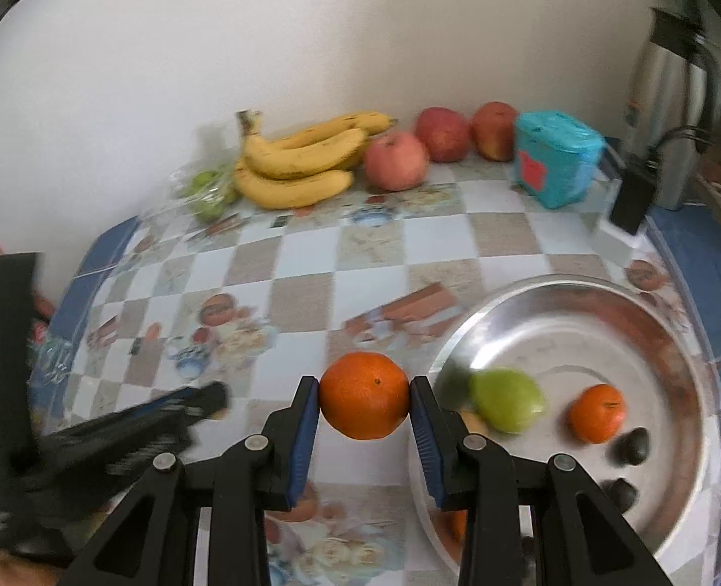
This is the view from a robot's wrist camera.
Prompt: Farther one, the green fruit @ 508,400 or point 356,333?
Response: point 356,333

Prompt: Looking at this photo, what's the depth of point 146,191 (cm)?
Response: Maybe 51.2 cm.

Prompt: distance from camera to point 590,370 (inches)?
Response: Maybe 7.1 in.

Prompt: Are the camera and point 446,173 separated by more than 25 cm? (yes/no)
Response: Yes.

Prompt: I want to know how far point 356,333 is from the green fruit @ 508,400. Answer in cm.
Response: My estimate is 13.2 cm.

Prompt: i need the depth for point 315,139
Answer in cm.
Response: It's about 35.7 cm away.

